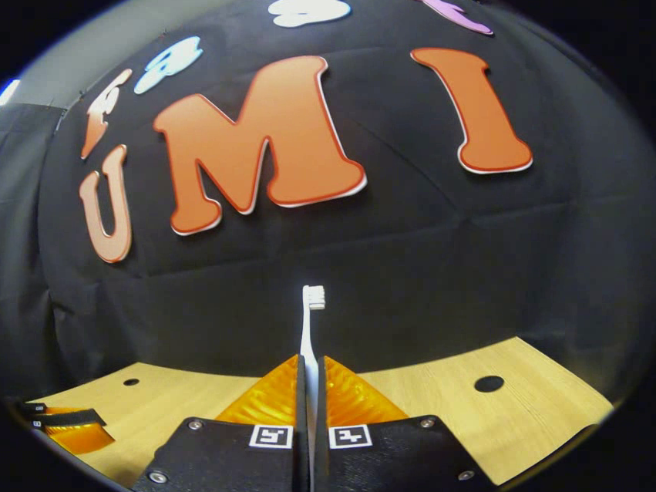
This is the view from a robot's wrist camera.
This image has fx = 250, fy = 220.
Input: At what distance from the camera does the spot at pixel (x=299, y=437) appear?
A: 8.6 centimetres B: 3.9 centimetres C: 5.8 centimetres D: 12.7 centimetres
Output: C
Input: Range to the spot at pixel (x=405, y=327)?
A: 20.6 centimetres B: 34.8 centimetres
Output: B
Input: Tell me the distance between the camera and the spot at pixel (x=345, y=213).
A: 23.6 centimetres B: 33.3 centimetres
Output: B
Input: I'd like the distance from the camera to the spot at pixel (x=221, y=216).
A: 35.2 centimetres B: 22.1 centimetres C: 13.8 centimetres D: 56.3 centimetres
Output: A
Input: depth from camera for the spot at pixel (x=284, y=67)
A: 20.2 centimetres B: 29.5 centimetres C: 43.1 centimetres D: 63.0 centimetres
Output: B
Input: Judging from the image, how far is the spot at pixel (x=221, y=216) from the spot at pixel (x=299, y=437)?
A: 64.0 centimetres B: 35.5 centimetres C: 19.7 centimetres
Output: B
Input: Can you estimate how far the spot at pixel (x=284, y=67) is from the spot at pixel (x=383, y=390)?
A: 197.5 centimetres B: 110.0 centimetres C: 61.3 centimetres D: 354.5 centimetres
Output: C
